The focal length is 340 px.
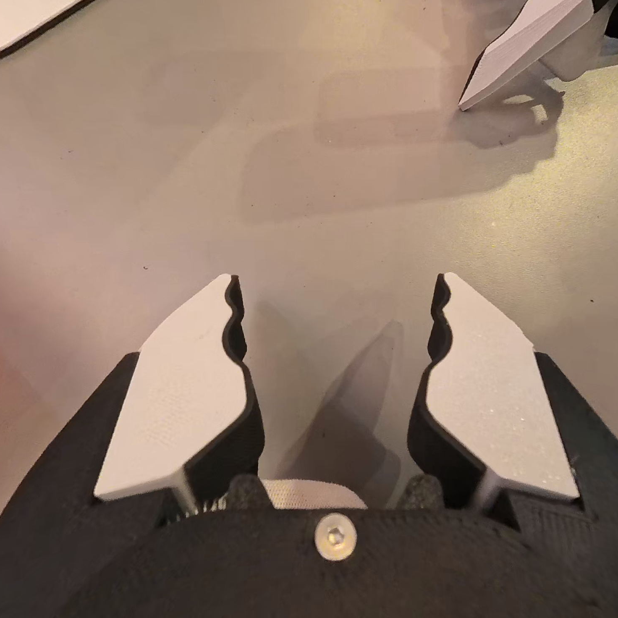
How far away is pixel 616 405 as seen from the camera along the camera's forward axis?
14.3cm

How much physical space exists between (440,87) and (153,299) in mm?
196

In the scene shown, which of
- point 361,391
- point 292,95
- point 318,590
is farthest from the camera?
point 292,95

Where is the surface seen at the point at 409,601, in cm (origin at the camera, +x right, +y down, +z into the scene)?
(1.3, 3.7, 4.3)

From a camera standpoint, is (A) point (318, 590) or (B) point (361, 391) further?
(B) point (361, 391)

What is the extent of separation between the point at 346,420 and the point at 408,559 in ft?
0.338

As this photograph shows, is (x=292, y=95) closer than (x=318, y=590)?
No

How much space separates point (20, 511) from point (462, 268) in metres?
0.169

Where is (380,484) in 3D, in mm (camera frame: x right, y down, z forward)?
(31, 73, 141)

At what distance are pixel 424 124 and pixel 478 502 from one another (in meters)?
0.189

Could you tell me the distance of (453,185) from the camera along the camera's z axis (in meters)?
0.173

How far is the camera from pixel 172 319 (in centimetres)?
10.2

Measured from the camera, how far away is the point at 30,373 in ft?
0.525

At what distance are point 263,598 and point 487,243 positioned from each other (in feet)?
0.558

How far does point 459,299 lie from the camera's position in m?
0.103

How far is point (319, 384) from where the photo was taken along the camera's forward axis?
15.3cm

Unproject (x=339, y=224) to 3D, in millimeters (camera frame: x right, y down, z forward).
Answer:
(17, -43, 171)

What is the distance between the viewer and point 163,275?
0.169 metres

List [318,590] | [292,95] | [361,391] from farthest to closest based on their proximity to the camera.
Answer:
1. [292,95]
2. [361,391]
3. [318,590]

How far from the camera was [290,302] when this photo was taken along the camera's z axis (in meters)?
0.162

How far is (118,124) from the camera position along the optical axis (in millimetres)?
191
